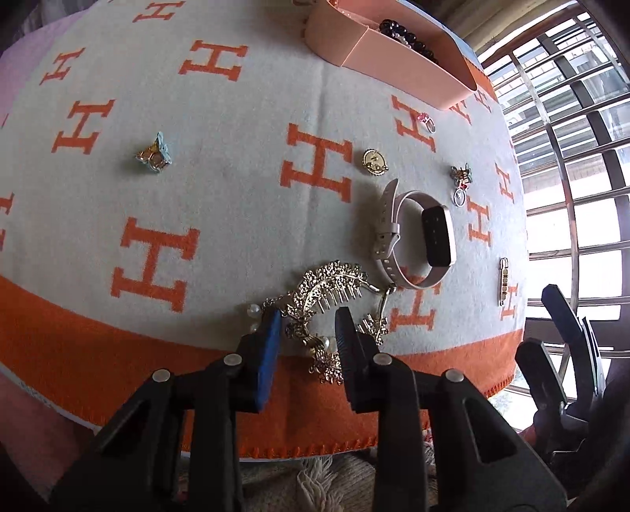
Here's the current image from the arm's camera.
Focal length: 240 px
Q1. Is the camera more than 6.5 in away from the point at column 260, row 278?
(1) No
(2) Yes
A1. 1

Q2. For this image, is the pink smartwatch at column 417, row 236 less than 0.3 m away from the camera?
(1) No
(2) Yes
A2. 2

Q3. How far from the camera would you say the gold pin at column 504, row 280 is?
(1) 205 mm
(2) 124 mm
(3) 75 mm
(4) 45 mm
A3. 1

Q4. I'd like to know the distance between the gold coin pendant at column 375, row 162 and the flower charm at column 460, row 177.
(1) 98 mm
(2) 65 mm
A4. 1

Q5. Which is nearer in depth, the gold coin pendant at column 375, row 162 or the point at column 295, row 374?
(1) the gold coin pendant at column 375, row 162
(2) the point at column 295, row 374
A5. 2

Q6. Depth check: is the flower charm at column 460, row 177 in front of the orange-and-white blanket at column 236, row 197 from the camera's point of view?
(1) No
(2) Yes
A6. 1

